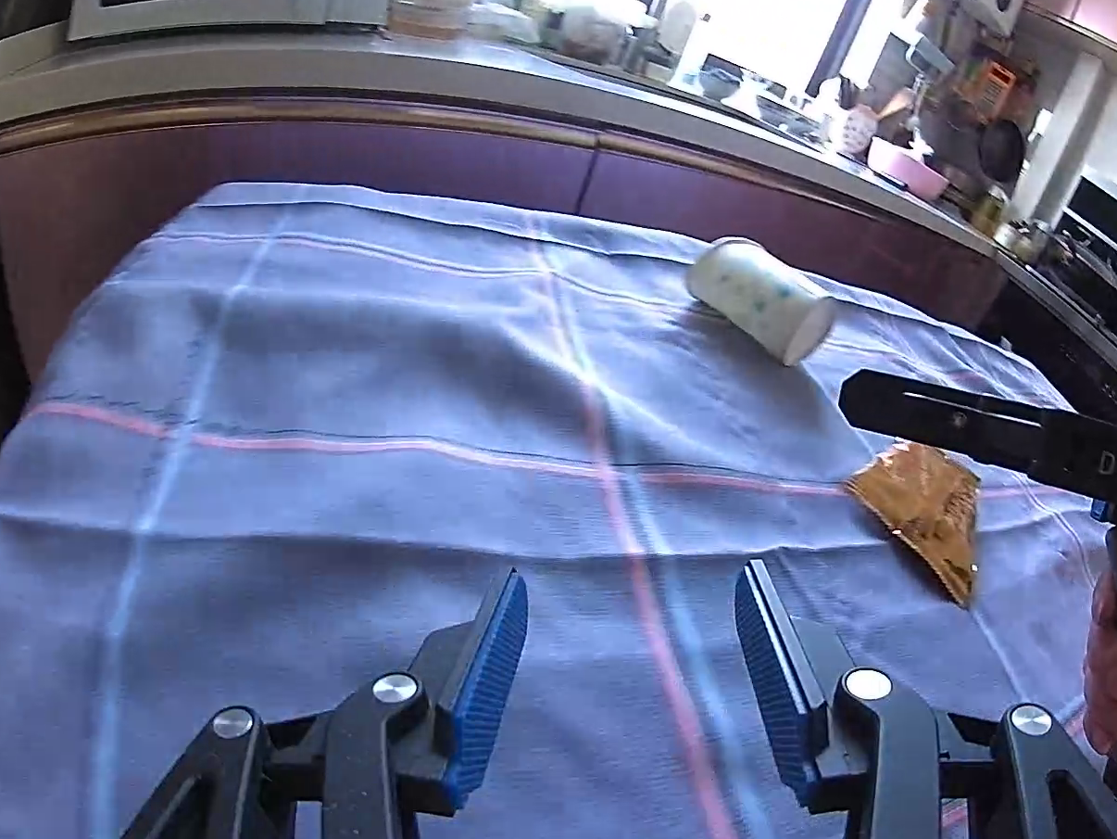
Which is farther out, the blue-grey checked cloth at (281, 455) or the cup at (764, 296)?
the cup
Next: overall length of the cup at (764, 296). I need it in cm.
9.4 cm
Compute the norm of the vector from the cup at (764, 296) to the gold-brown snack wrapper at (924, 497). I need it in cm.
14.9 cm
